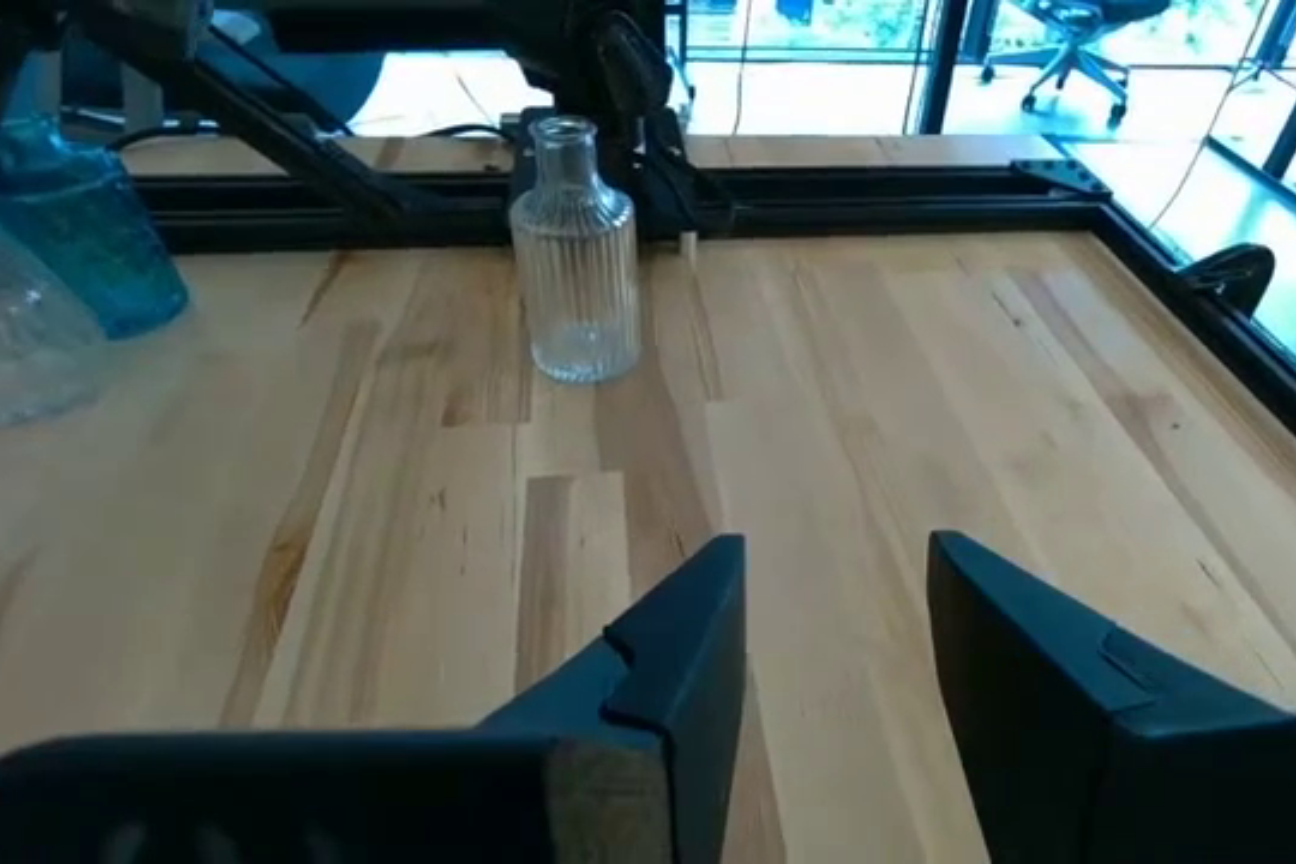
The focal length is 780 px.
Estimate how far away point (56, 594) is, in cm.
29.9
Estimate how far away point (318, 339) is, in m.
0.43
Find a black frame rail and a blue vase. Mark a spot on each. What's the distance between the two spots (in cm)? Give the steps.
Black frame rail: at (219, 214), depth ≈ 49.0 cm
Blue vase: at (66, 202), depth ≈ 37.4 cm
Difference across the image ≈ 2.8 cm
Depth difference = 49.0 − 37.4 = 11.6 cm
Straight-line distance = √(difference across the image² + depth difference²) = √(2.8² + 11.6²) = 11.9 cm
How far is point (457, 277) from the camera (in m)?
0.49
